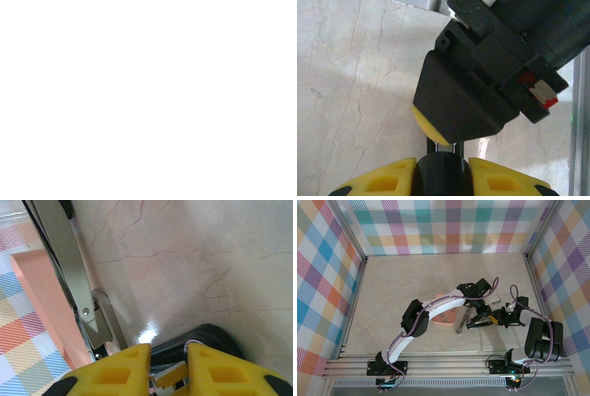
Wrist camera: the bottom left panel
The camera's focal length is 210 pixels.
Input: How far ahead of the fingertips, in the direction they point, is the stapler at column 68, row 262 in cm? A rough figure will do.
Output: About 9 cm.
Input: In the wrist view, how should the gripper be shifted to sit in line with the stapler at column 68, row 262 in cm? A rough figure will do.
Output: Left 8 cm, then up 1 cm.
